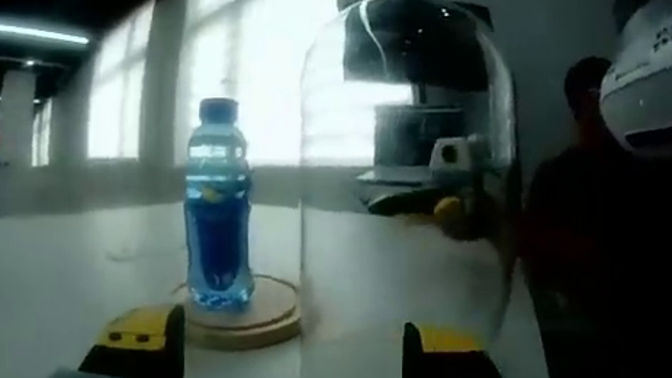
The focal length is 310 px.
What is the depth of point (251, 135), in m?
1.88
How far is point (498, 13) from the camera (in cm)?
99.8
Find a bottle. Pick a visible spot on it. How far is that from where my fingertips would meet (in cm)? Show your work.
Where the fingertips would meet: pixel (296, 301), depth ≈ 12.4 cm
Bottle: pixel (218, 178), depth ≈ 27.3 cm
Forward = object depth - fingertip depth = 27.3 - 12.4 = 14.9 cm
Right of the fingertips ≈ -7.4 cm
Down from the fingertips ≈ -5.5 cm
Total distance = √(forward² + right² + down²) = √(14.9² + (-7.4)² + (-5.5)²) = 17.5 cm
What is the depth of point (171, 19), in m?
2.50
